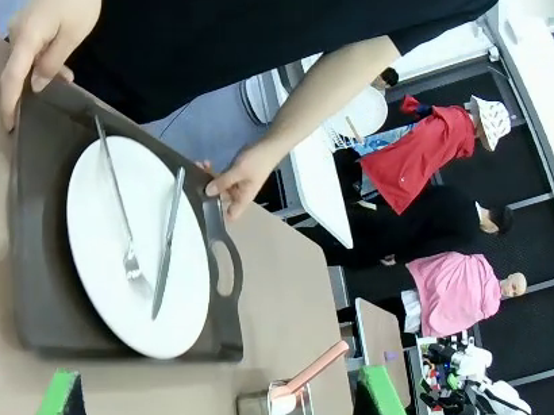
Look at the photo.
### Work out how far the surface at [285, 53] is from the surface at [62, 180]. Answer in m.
0.35

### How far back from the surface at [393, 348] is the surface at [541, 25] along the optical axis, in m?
1.66

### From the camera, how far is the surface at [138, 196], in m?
0.57

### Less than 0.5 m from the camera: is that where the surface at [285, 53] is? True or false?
false

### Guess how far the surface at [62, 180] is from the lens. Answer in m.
0.46

